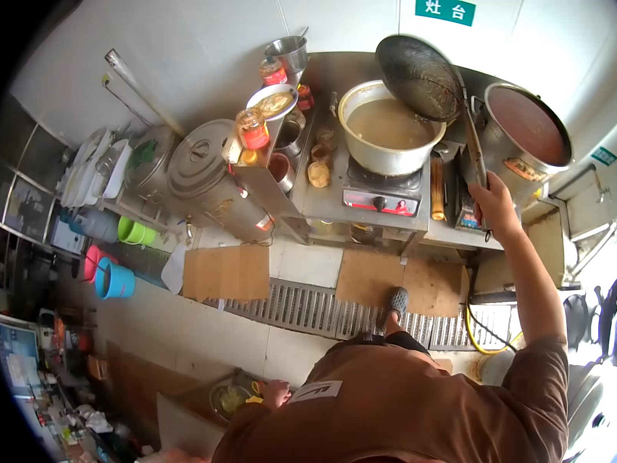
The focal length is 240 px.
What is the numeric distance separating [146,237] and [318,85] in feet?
6.43

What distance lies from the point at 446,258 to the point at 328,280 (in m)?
0.72

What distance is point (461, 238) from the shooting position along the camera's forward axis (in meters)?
0.85

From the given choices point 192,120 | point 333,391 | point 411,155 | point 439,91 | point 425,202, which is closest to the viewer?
point 333,391

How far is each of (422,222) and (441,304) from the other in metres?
0.68

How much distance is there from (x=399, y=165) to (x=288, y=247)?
99.8cm

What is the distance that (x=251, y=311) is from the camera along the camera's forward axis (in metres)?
1.46

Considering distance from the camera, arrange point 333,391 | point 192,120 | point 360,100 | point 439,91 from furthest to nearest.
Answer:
point 192,120, point 360,100, point 439,91, point 333,391

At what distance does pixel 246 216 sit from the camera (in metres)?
1.16

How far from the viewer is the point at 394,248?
132.4 cm

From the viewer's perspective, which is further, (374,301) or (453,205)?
(374,301)

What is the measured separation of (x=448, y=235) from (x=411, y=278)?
0.49 meters

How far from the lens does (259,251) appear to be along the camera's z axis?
1568 millimetres

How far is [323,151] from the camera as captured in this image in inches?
36.47

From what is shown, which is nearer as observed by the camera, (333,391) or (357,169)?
(333,391)

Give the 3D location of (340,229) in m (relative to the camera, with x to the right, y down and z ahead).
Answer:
(0.200, -0.011, 1.464)

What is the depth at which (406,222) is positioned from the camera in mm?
849

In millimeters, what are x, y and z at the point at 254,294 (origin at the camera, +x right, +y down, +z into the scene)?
(-355, 403, 1484)

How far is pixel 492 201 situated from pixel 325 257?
3.909ft

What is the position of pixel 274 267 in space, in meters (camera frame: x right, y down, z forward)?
(-0.223, 0.233, 1.518)

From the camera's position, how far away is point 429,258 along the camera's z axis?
125.3 cm

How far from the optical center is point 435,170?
0.92 metres
